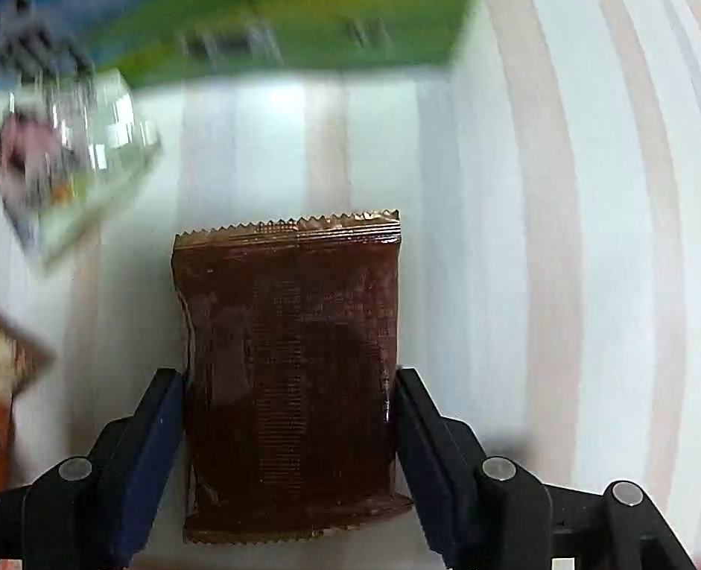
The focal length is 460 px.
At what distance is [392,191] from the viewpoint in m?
0.111

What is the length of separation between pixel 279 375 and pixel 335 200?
4.4 centimetres

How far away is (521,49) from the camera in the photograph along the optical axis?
4.49 inches

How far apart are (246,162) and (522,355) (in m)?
0.085

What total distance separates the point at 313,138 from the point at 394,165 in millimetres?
22

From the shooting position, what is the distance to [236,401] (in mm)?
98

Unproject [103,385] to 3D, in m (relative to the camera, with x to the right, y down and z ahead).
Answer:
(-0.065, 0.028, 0.108)

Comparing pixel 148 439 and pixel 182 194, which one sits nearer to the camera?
pixel 148 439

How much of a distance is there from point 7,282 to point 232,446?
8.5 cm

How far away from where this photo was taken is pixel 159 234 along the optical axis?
111 mm

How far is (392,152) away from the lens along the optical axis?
4.42 inches

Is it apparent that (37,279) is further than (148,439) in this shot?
Yes

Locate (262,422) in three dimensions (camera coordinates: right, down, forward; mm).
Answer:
(-19, 31, 97)

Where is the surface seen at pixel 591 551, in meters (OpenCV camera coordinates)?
(0.044, 0.046, 0.062)

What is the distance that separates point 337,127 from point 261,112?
2.1cm

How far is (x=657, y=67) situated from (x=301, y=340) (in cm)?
13.9

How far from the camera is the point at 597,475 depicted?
103 millimetres

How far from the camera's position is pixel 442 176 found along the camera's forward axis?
111 millimetres

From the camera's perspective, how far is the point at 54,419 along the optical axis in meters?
0.106

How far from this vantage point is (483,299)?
0.356 feet
